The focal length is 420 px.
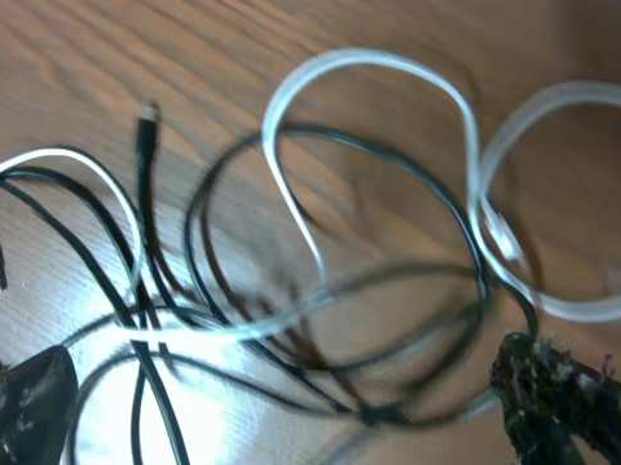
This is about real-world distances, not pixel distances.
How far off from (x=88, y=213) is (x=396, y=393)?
0.651 feet

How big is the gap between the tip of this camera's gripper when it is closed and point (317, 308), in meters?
0.136

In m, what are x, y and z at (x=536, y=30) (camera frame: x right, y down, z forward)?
(0.111, -0.100, 0.215)

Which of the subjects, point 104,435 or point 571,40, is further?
point 104,435

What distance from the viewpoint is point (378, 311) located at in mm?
230

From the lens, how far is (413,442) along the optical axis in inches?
9.30

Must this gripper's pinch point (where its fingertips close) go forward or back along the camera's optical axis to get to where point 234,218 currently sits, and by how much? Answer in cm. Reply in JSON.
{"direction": "forward", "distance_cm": 13.2}

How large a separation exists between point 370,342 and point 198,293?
0.322 feet

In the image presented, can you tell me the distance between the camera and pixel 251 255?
0.228 m

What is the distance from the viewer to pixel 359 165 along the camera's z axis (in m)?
0.223

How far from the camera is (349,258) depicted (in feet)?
0.747

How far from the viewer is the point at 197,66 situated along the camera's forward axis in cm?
21.9

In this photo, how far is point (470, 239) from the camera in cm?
22.6

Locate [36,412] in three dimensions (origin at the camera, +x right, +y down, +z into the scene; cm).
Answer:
(-5.4, 3.5, 7.7)

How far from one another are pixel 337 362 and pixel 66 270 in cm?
16.3

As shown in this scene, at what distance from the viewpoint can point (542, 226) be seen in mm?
225

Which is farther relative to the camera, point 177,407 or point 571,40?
point 177,407

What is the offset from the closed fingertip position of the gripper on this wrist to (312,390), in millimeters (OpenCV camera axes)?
(9, 54, 140)

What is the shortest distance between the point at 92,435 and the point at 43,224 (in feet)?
0.424

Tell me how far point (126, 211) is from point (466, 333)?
0.645 ft

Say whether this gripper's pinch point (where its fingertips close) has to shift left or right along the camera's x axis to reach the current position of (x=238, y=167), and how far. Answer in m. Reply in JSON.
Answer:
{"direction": "left", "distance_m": 0.030}

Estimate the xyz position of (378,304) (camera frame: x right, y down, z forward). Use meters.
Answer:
(0.036, 0.038, 0.230)

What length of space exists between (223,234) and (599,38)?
0.212 m

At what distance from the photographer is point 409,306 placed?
230 mm
